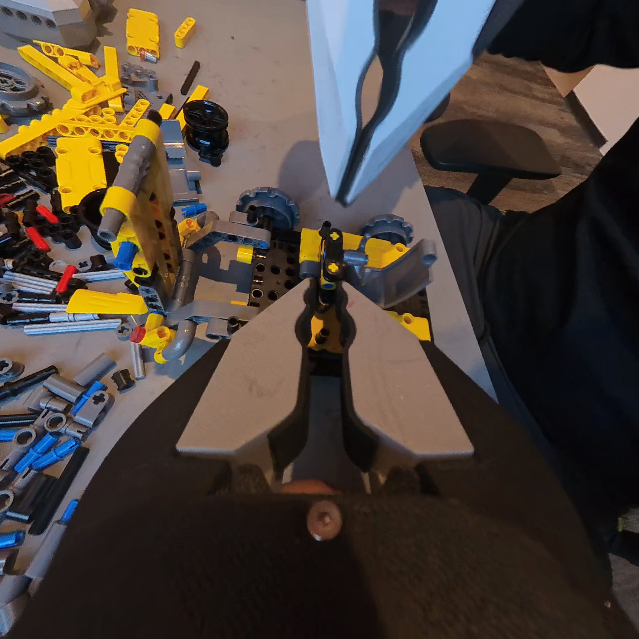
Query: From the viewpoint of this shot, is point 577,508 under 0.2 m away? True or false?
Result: false
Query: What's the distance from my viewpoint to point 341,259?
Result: The z-distance from the camera to point 341,259 is 0.131 m.
